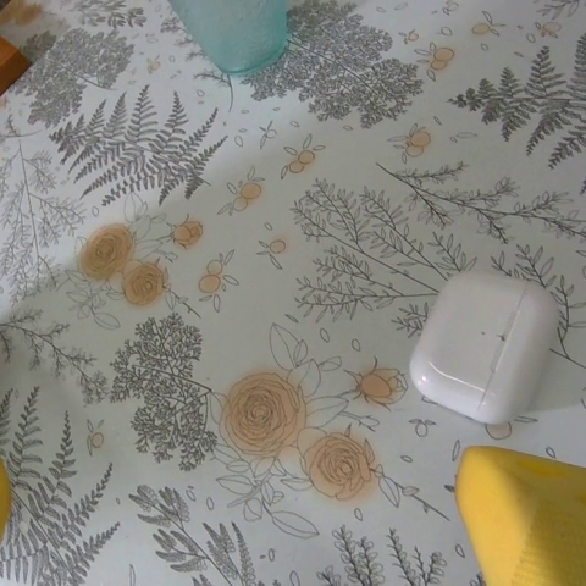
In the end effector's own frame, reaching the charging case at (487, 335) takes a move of 10.0 cm to the right, 2.0 cm down and 8.8 cm forward.
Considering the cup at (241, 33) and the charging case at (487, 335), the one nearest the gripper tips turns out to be the charging case.
